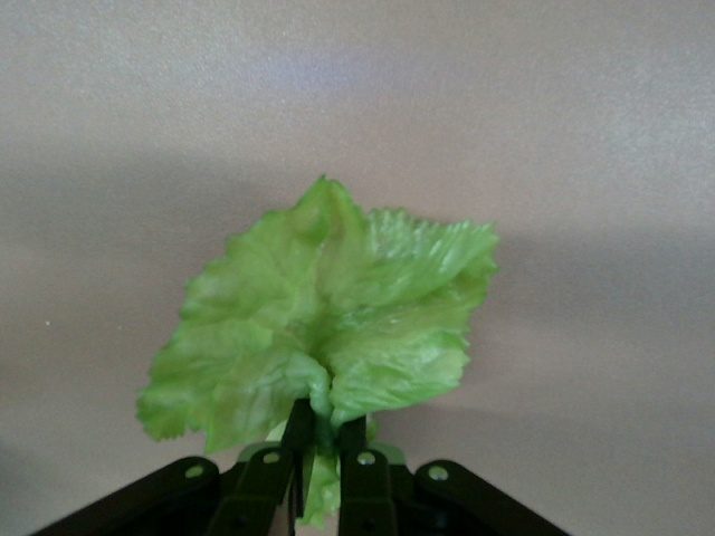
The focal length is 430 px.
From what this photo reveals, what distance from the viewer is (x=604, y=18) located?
12.5 centimetres

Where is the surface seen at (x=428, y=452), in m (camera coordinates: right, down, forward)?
(0.027, 0.071, 0.168)

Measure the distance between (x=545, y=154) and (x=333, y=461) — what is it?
0.122 metres

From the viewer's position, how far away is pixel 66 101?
14.8 cm

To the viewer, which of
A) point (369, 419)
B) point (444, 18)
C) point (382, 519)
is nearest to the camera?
point (382, 519)

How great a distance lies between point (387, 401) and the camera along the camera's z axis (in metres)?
0.139

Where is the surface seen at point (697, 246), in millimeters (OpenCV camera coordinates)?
(109, -8, 139)

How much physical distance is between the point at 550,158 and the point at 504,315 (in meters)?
0.054

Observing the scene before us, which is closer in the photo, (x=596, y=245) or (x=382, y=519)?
(x=382, y=519)

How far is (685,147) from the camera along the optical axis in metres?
0.132

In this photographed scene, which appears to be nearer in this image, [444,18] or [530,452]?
[444,18]

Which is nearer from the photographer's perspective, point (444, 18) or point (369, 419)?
point (444, 18)

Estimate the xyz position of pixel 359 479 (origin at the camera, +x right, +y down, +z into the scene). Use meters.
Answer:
(0.000, 0.053, 0.108)

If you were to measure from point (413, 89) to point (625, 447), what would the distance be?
0.489ft

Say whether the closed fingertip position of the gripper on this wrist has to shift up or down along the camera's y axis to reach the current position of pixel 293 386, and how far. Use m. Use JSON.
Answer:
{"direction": "up", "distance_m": 0.020}

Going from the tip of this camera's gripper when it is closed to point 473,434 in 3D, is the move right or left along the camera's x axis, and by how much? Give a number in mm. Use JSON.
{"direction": "right", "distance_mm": 54}

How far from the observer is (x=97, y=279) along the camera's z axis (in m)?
0.164

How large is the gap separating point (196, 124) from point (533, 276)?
12.5 cm

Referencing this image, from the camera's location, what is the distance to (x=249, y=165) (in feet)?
0.482

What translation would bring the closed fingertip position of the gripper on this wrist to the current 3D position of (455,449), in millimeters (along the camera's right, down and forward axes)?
(48, 10, 3)

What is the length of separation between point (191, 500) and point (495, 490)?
7.3 cm

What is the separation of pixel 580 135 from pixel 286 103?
0.308 ft

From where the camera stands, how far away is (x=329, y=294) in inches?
5.60

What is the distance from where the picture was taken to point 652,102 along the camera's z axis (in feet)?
0.425

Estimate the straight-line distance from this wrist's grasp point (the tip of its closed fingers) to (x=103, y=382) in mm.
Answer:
96

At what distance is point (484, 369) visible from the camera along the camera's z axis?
0.157 m

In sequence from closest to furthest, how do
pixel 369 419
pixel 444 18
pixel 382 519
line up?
pixel 382 519 < pixel 444 18 < pixel 369 419
